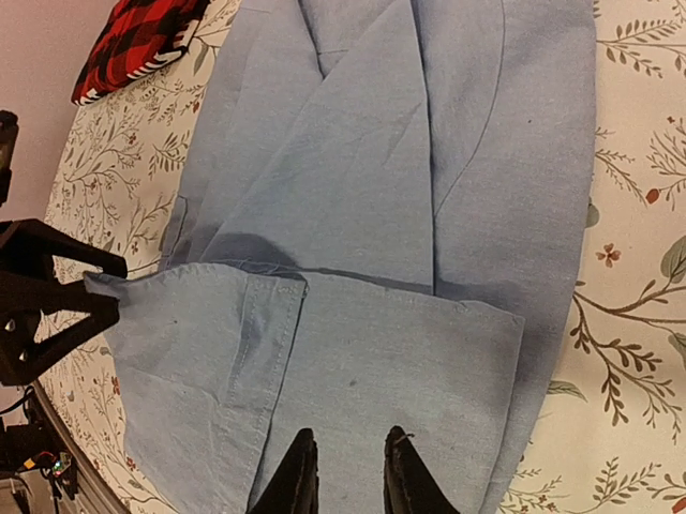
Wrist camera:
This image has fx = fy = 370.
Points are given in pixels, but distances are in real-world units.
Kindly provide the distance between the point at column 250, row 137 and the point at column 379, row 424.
0.184 meters.
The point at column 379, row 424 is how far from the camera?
0.154 meters.
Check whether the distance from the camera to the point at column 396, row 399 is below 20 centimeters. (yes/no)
Yes.
